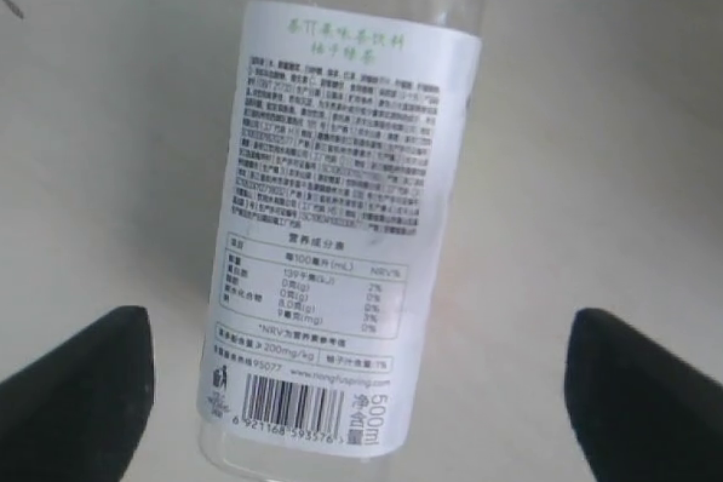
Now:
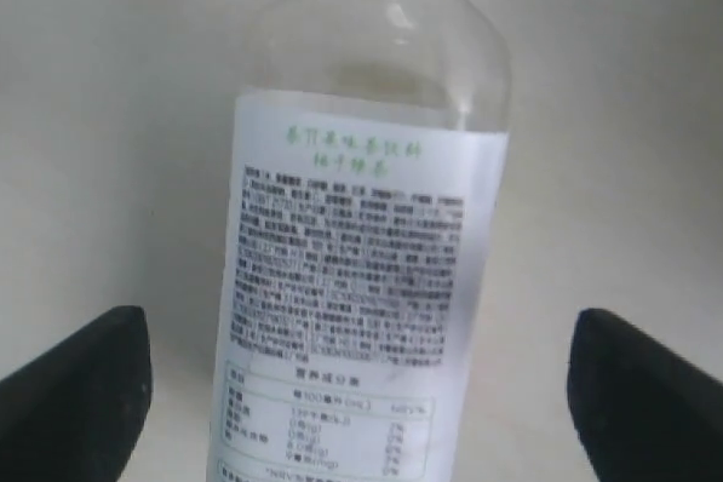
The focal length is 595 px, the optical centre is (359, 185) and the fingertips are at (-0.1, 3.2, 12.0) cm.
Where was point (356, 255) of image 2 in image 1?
[345, 133]
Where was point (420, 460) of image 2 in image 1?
[395, 320]
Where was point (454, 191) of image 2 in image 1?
[432, 79]
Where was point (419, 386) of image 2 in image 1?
[396, 252]
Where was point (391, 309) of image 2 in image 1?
[374, 181]
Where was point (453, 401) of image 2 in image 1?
[425, 272]
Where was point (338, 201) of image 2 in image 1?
[331, 85]
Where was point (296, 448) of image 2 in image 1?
[286, 306]
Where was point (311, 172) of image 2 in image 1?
[309, 59]
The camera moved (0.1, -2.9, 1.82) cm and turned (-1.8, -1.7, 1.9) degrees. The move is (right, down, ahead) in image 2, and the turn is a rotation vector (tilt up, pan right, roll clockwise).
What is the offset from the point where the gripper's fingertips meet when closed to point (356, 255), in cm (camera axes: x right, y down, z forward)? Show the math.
Same point in image 1: (345, 133)
Lens distortion: small
With the camera's turn undone = (345, 133) rotated by (1.8, 1.7, -1.9) degrees = (361, 114)
Shift in y = 114 − 255 = -141 px
Pixels from centre = 114 − 185 = -71 px
Depth = (focal length × move down − pixels from centre × move ahead) ÷ shift = (595 × (-2.9) − (-71) × 1.82) ÷ (-141) = (-1725.5 − (-129.22)) ÷ (-141) = -1596.28 ÷ (-141) = 11.3 cm
Right of the camera = (x − centre x) × depth ÷ focal length = (356 − 359) × 11.3 ÷ 595 = -0.1 cm
Down from the camera = (y − centre y) × depth ÷ focal length = (255 − 185) × 11.3 ÷ 595 = 1.3 cm
From the fingertips = (right, down, depth) − fingertips = (-0.1, 1.3, 11.3) − (-0.1, 3.2, 12.0) = (0.0, -1.9, -0.7) cm
Is that point where the fingertips would close? no
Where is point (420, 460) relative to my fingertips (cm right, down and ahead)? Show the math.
Same point in image 1: (395, 320)
Lens distortion: small
With the camera's turn undone = (395, 320) rotated by (1.8, 1.7, -1.9) degrees = (417, 299)
Shift in y = 299 − 460 = -161 px
Pixels from centre = 299 − 185 = 114 px
Depth = (focal length × move down − pixels from centre × move ahead) ÷ shift = (595 × (-2.9) − 114 × 1.82) ÷ (-161) = (-1725.5 − 207.48) ÷ (-161) = -1932.98 ÷ (-161) = 12.0 cm
Right of the camera = (x − centre x) × depth ÷ focal length = (420 − 359) × 12.0 ÷ 595 = 1.2 cm
Down from the camera = (y − centre y) × depth ÷ focal length = (460 − 185) × 12.0 ÷ 595 = 5.5 cm
From the fingertips = (right, down, depth) − fingertips = (1.2, 5.5, 12.0) − (-0.1, 3.2, 12.0) = (1.3, 2.3, 0.0) cm
Is that point where the fingertips would close? no
